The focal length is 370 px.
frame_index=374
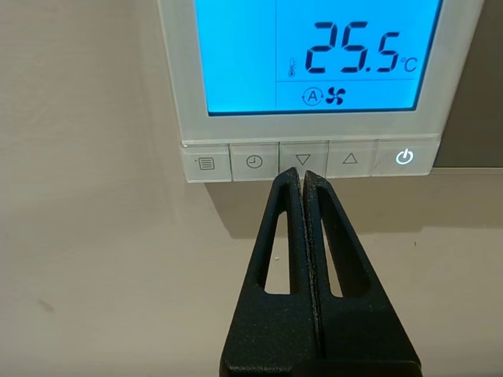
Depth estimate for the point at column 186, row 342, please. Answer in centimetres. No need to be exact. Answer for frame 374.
22cm

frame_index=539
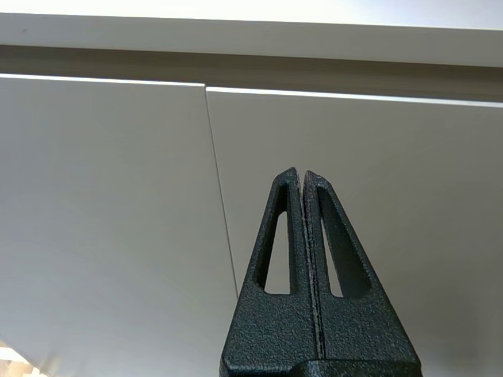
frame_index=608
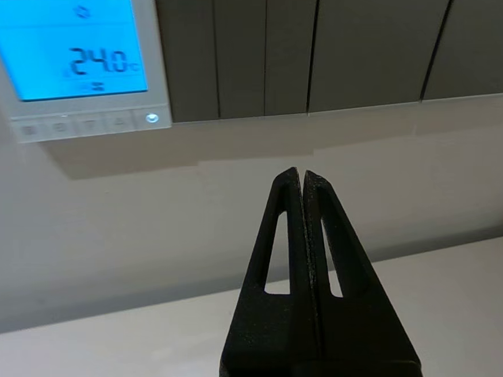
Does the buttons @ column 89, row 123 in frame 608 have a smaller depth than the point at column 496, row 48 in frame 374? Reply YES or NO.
NO

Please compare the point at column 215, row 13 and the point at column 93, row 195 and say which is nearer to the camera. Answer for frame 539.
the point at column 215, row 13

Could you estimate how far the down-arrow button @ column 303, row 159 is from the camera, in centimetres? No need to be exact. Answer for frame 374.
13cm

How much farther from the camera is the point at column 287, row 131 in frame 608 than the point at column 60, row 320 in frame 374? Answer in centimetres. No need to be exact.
6cm

